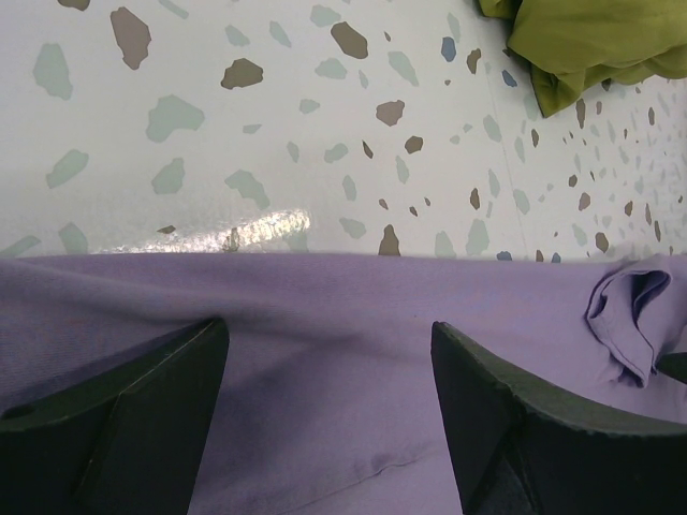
Operator: Depth of the spot at pixel (495, 450) from the viewer?
Robot: 8.6 centimetres
Operator: Identify the one closer to the camera: the spot at pixel (126, 344) or the spot at pixel (667, 350).
Robot: The spot at pixel (126, 344)
Operator: whether the spot at pixel (590, 222) is farther from the viewer than the spot at pixel (386, 241)
Robot: Yes
Operator: Distance of the spot at pixel (230, 188) from the lens?
Robot: 15.9 centimetres
Operator: What's the z-distance of the spot at pixel (233, 374) from the camera?
Robot: 15.0 centimetres
Operator: Estimate the true distance between the spot at pixel (495, 450) and the spot at pixel (230, 188).
Robot: 12.5 centimetres
